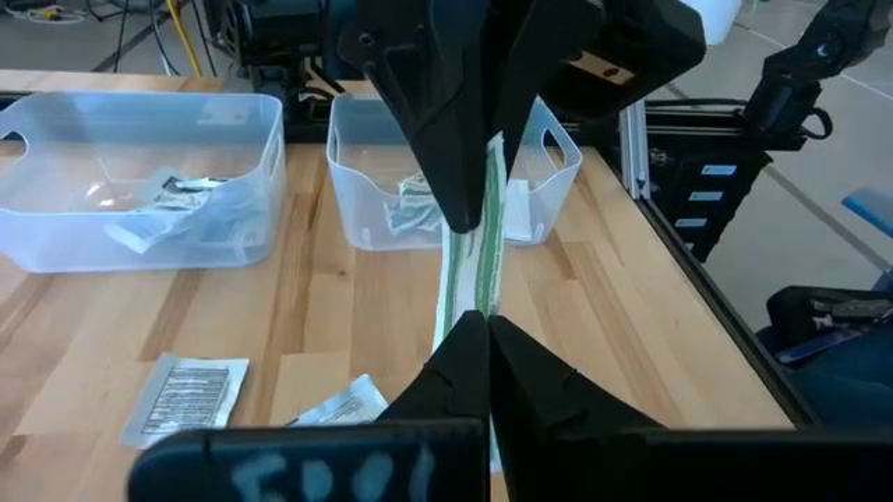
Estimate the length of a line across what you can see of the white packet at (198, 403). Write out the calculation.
Actual size: about 5.5 cm
Endpoints: (137, 399), (233, 406)
Apparent size = sqrt((233 - 137)^2 + (406 - 399)^2) = 96 px
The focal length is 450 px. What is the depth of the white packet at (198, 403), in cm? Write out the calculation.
Distance = focal length * actual size / apparent size = 450 * 5.5 / 96 = 25.8 cm
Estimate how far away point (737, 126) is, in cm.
58.5
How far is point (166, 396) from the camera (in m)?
0.259
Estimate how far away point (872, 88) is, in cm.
324.9
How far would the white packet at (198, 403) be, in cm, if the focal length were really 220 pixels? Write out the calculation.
Distance = focal length * actual size / apparent size = 220 * 5.5 / 96 = 12.6 cm
